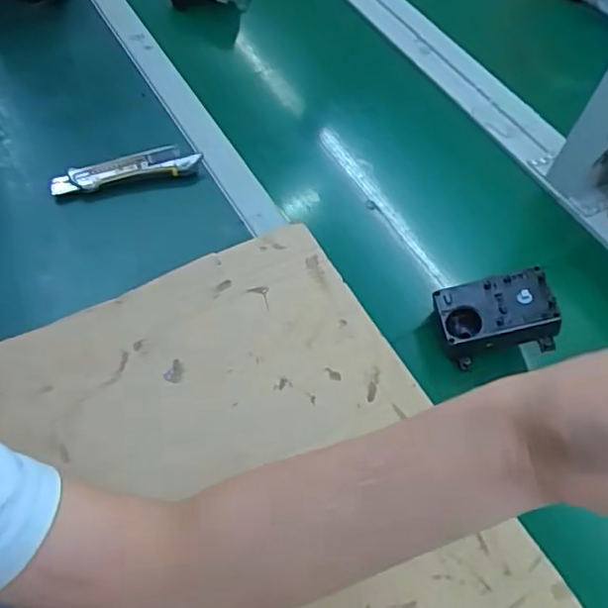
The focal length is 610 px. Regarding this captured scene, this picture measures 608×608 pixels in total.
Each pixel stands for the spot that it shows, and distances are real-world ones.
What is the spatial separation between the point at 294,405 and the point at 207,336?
0.10 metres

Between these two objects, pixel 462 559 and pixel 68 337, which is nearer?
pixel 462 559

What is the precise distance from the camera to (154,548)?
34.6cm

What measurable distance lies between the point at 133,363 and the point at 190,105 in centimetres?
36.1

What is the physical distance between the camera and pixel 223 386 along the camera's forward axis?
0.52m

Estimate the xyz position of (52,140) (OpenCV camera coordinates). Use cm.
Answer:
(-28.0, -18.3, 67.8)

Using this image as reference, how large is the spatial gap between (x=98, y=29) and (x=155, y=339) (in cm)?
48.5

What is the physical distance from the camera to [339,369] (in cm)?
53.7

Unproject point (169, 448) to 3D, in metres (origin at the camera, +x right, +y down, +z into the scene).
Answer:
(-0.108, 0.116, 0.490)

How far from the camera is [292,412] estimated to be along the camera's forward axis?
50.8cm

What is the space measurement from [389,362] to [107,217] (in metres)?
0.31

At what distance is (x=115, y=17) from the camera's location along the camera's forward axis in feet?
2.62

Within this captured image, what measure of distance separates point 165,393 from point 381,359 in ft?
0.62

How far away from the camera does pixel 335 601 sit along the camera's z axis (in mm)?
431

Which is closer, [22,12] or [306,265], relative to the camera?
[306,265]

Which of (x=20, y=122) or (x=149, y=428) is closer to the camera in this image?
(x=149, y=428)

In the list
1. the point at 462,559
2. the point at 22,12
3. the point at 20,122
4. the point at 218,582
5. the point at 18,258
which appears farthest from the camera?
the point at 22,12

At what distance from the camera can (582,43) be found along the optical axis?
1.02 metres

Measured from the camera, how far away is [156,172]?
64.2cm

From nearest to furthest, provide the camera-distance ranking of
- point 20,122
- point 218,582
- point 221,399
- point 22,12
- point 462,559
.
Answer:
point 218,582 → point 462,559 → point 221,399 → point 20,122 → point 22,12

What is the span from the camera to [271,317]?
0.56 meters

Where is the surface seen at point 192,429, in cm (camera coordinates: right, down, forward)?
(-9.1, 10.2, 49.7)

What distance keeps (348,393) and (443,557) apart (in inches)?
5.77
